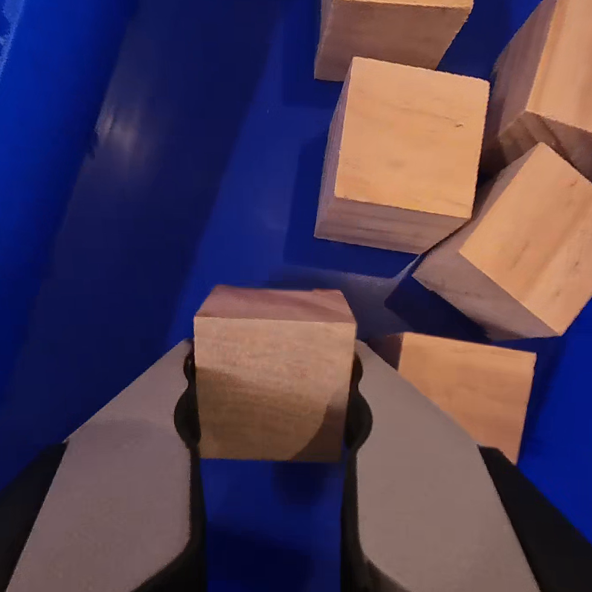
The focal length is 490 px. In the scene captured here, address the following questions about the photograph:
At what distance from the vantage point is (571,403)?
0.166m

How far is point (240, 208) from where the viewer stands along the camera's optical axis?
17.8cm

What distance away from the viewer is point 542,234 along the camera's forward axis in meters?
0.144

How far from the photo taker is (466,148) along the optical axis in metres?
0.145

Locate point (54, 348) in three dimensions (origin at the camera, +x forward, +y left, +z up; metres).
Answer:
(0.165, 0.085, -0.020)

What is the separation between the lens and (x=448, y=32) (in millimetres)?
160

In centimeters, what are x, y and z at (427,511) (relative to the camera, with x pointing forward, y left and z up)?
(7.5, -2.1, -3.5)

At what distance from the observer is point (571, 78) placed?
0.150m

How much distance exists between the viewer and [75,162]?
0.563 ft

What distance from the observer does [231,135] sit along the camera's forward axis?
18.2 cm

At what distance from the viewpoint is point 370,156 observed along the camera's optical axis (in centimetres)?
14.2
